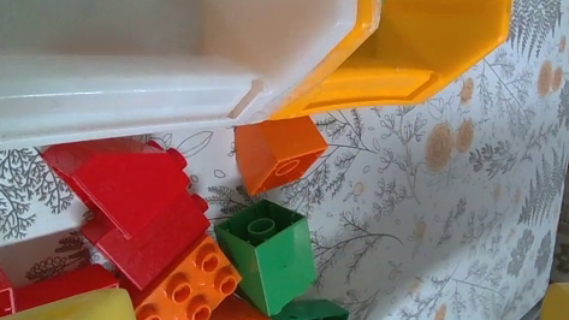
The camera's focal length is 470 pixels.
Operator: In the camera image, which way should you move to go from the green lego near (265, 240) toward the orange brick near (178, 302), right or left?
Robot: Left.
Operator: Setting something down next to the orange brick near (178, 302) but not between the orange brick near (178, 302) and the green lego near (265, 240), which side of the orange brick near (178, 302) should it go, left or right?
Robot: Left.
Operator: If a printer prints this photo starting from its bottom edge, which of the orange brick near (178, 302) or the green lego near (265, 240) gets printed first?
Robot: The orange brick.
